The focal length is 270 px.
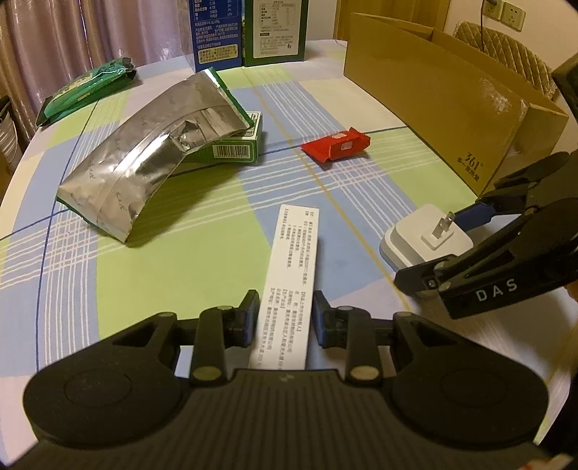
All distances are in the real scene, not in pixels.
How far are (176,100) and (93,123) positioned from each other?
24.0 cm

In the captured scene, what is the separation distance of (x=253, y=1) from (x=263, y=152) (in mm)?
311

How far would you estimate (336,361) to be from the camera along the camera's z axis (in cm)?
13.7

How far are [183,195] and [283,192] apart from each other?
8.7 centimetres

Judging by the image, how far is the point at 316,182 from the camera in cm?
23.4

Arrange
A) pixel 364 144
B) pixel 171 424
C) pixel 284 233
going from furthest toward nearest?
1. pixel 364 144
2. pixel 284 233
3. pixel 171 424

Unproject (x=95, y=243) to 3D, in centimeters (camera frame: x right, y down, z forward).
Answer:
(-16.5, 1.3, 18.2)

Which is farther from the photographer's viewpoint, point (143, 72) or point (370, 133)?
point (143, 72)

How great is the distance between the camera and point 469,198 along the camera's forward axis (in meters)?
0.24

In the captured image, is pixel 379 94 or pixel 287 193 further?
pixel 379 94

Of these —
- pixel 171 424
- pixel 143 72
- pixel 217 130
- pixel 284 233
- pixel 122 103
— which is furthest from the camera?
pixel 143 72

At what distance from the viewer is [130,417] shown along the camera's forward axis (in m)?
0.04

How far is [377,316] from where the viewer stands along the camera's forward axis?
0.526 ft

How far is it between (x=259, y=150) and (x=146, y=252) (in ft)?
0.48

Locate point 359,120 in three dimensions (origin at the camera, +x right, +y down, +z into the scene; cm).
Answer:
(8.9, -13.7, 31.1)

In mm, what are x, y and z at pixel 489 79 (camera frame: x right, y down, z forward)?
(203, -151, 180)

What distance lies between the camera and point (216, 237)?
193mm

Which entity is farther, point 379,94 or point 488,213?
point 379,94

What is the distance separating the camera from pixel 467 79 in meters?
0.20

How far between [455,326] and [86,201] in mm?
290

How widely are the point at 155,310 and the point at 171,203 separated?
0.316 ft

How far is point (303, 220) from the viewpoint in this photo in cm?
15.6

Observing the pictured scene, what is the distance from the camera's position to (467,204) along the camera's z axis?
0.23 metres
